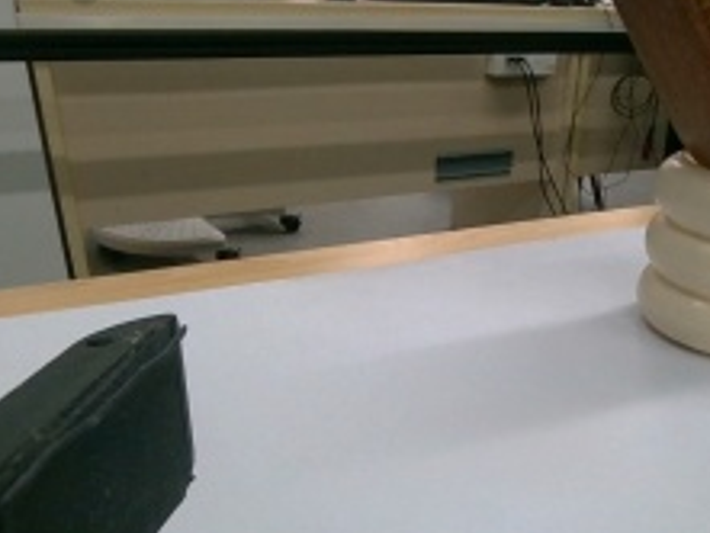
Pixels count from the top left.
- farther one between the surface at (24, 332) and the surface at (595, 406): the surface at (24, 332)
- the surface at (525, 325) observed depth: 40 cm
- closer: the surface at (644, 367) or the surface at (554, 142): the surface at (644, 367)
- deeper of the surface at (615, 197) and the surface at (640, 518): the surface at (615, 197)
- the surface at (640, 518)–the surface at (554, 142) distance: 158 cm
